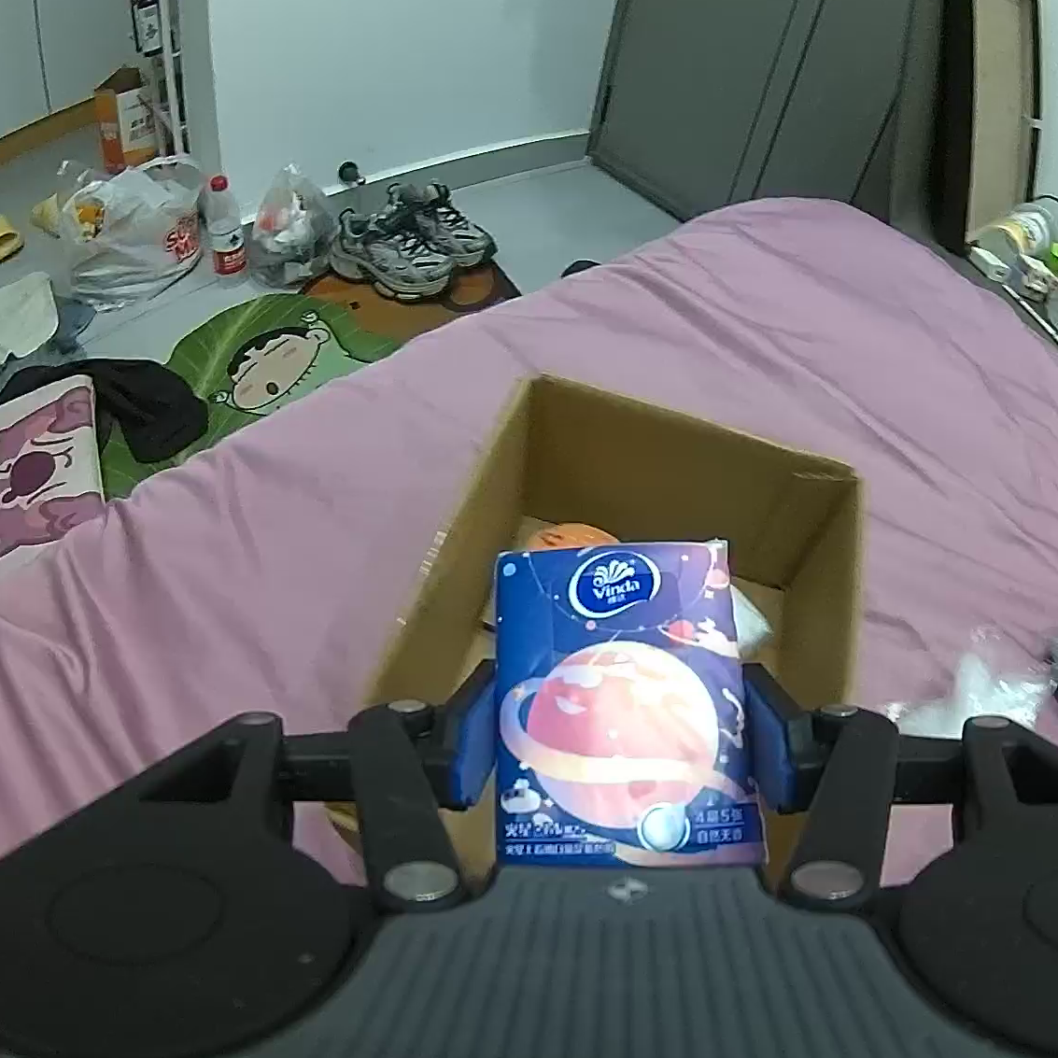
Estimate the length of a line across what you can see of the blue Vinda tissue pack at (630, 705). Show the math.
Actual size ≈ 4.4 cm
Edges: (498, 709), (743, 702)
Size in the image = √((743 - 498)² + (709 - 702)²) = 245 px
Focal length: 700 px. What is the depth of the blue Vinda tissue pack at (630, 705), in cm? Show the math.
Depth = focal length · actual size / size in the image = 700 · 4.4 / 245 = 12.6 cm
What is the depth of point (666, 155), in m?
1.459
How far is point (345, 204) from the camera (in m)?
1.147
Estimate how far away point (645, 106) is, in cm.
142.1
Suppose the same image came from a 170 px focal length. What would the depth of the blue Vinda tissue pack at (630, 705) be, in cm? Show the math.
Depth = focal length · actual size / size in the image = 170 · 4.4 / 245 = 3.1 cm
